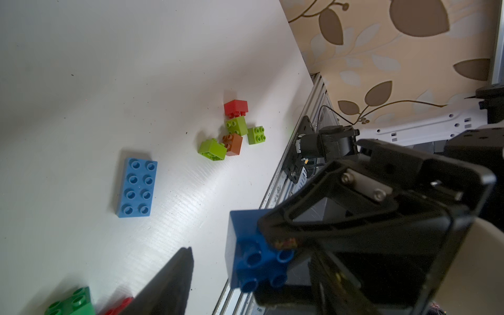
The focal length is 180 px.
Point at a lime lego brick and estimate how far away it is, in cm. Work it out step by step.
Location: (212, 150)
Edge pixels: (201, 143), (225, 155)
Size in the image = √((225 − 201)² + (155 − 143)²) = 27 px
True size ≈ 4.2 cm
Depth = focal length × true size / size in the image = 180 × 4.2 / 27 = 28.0 cm
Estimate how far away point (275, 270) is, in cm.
9.4
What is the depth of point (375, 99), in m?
0.627
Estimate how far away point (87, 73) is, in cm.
19.4
